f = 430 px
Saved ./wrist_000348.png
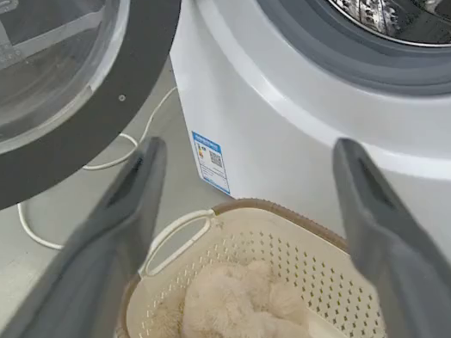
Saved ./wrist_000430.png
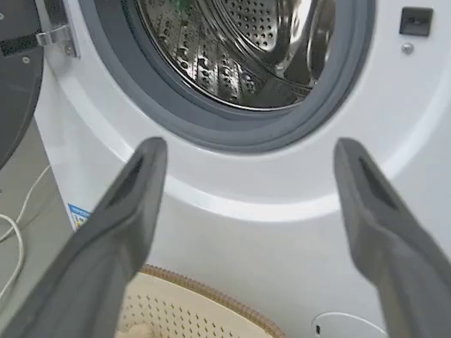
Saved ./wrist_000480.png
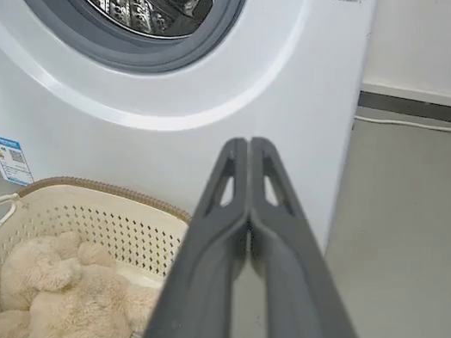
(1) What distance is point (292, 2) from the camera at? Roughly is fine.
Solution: ~17 inches
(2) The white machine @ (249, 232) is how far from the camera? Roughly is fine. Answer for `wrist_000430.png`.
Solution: ~20 inches
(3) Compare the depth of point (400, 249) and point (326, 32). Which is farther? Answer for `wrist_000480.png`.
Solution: point (400, 249)
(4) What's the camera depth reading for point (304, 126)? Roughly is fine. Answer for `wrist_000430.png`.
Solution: ~16 inches
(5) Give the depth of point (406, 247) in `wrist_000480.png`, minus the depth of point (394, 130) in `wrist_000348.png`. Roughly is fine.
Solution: 12 inches
